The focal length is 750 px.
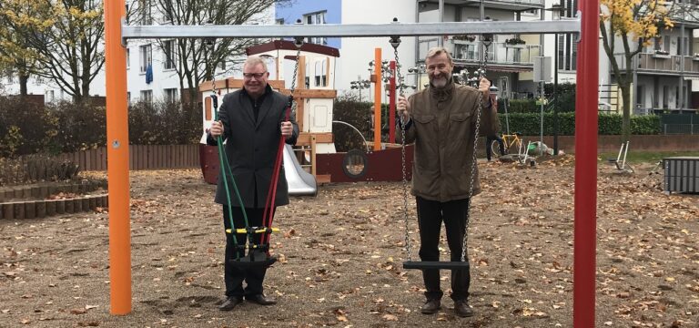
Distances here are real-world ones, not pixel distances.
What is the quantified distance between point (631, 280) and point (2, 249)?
615cm

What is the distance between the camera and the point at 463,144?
16.0 ft

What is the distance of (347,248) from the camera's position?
7.82 metres

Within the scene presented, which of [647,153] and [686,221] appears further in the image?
[647,153]

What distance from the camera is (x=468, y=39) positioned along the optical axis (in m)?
6.20

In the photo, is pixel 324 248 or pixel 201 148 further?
pixel 201 148

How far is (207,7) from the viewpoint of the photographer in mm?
22359

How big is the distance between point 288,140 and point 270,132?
0.15m

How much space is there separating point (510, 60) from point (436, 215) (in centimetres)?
3083

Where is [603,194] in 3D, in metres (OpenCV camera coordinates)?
(4.42, 0.53, 13.03)

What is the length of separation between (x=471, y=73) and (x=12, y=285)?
2893 cm

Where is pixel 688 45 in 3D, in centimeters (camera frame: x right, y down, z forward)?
(1868, -654, 4134)

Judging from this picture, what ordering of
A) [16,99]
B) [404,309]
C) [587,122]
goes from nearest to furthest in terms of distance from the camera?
[587,122]
[404,309]
[16,99]

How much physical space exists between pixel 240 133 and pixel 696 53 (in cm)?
4185

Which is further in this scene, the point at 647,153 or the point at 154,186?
the point at 647,153

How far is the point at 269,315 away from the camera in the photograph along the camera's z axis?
5.11m

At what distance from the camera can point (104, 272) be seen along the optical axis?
663 cm

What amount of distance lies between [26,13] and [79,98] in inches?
112

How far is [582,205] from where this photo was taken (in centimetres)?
452

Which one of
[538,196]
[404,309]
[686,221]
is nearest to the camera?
[404,309]

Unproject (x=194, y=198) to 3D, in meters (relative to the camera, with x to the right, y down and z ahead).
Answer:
(-2.65, 0.58, 12.80)

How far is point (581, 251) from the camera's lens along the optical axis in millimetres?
4539

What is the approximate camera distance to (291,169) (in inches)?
524
